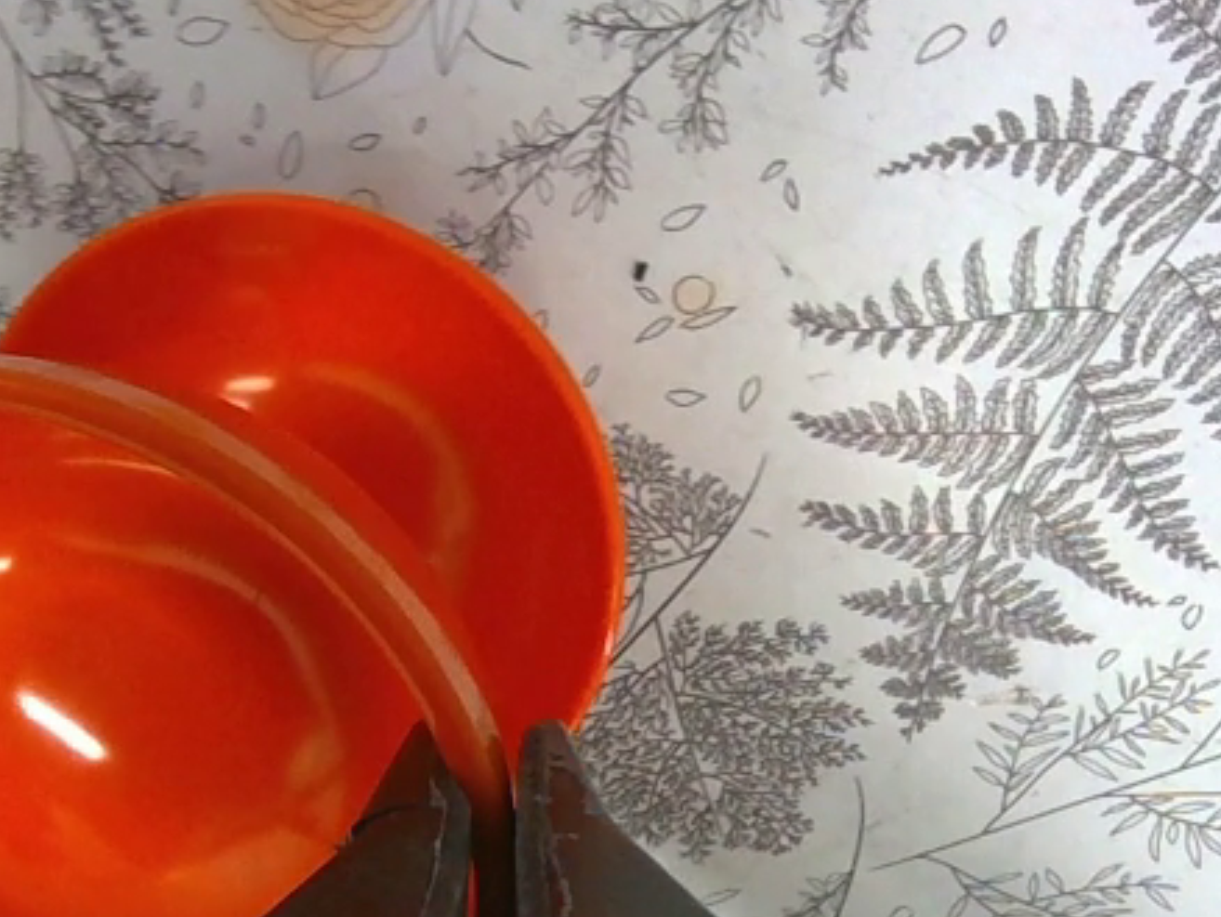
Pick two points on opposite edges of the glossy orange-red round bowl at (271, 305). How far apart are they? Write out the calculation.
Actual span ≈ 9.5 cm
Opposite edges: (126, 223), (620, 600)
Span in pixels = √((620 - 126)² + (600 - 223)²) = 621 px
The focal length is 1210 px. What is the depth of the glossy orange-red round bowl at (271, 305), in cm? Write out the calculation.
Distance = focal length × actual span / span in pixels = 1210 × 9.5 / 621 = 18.5 cm
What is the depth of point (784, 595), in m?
0.24
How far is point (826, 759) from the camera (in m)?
0.25
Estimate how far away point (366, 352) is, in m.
0.19
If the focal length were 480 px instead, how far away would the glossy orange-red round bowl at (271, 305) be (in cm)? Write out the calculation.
Distance = focal length × actual span / span in pixels = 480 × 9.5 / 621 = 7.3 cm
